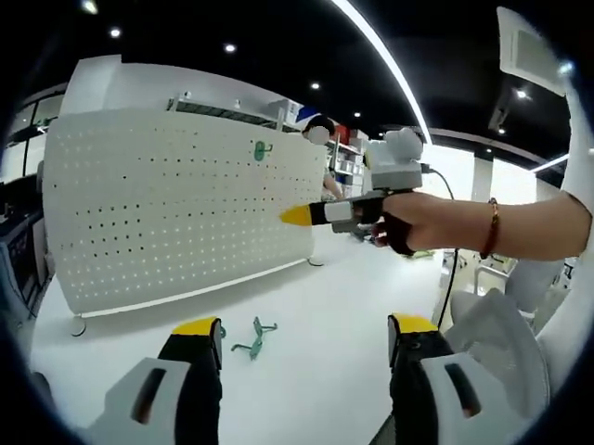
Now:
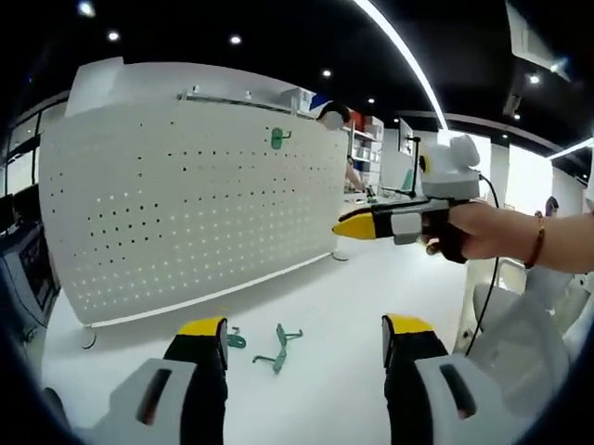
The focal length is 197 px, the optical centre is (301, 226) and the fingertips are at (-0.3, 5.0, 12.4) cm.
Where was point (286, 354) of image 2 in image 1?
[261, 343]
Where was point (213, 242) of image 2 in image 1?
[198, 242]
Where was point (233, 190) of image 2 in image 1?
[218, 196]
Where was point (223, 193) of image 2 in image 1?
[208, 198]
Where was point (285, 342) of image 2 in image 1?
[261, 333]
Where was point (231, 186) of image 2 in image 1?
[216, 192]
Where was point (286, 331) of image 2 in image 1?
[262, 324]
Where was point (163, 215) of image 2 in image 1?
[155, 215]
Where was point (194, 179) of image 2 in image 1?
[182, 184]
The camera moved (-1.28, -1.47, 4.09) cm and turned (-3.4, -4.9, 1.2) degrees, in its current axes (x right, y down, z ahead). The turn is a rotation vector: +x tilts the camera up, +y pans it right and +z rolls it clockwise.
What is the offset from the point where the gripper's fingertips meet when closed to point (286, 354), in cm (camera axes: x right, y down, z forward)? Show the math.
Same point in image 1: (261, 343)
Lens distortion: too large to triangulate
Depth ≈ 24.3 cm
Right of the camera ≈ -2.2 cm
Down from the camera ≈ 18.7 cm
From the fingertips = (right, down, depth) − fingertips = (-2.2, 18.7, 24.3) − (-0.3, 5.0, 12.4) = (-1.9, 13.7, 11.9) cm
Between the fingers? no
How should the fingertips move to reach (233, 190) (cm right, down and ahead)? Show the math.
Same point in image 1: (218, 196)
Lens distortion: small
With the camera's turn undone = (218, 196) rotated by (3.4, 4.9, -1.2) degrees = (236, 187)
Parallax in x = 236 − 233 = 3 px, too small to triangulate
Depth ≈ 33.6 cm
Right of the camera ≈ -12.2 cm
Down from the camera ≈ -6.6 cm
From the fingertips = (right, down, depth) − fingertips = (-12.2, -6.6, 33.6) − (-0.3, 5.0, 12.4) = (-11.9, -11.6, 21.2) cm
Between the fingers? no
